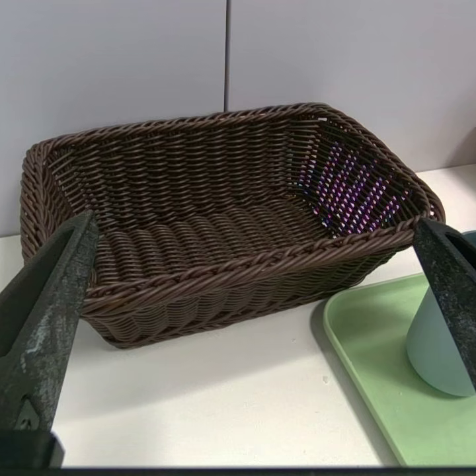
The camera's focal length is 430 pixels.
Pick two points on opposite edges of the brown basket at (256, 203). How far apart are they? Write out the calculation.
True size ≈ 18.8 cm
Edge pixels: (209, 116), (250, 318)
Apparent size = √((250 − 209)² + (318 − 116)²) = 206 px
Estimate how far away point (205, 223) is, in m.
0.432
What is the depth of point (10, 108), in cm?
34.9
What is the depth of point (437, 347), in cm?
28.4
